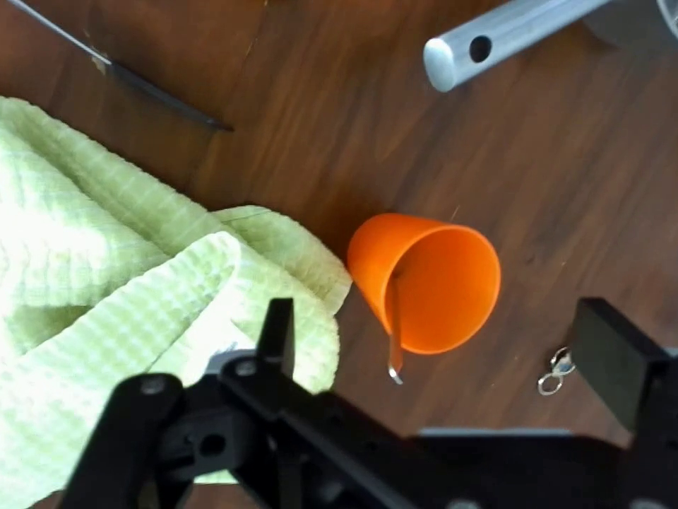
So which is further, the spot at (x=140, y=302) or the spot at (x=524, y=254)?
the spot at (x=524, y=254)
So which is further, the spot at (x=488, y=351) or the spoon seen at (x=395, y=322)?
the spot at (x=488, y=351)
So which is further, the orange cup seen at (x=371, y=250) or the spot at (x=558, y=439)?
the orange cup seen at (x=371, y=250)
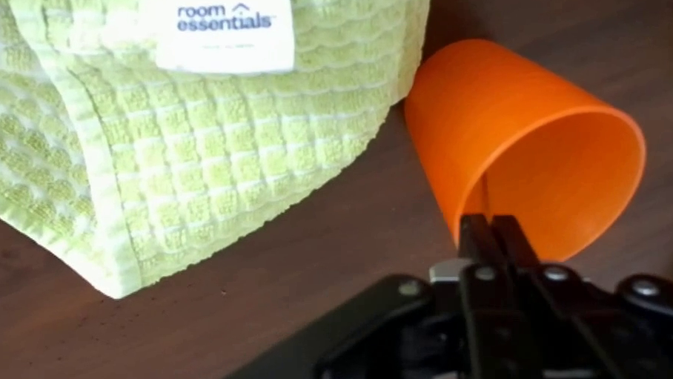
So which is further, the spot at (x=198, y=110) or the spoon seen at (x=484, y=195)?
the spoon seen at (x=484, y=195)
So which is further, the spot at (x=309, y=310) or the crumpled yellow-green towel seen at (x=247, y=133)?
the spot at (x=309, y=310)
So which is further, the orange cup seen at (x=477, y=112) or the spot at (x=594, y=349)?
the orange cup seen at (x=477, y=112)
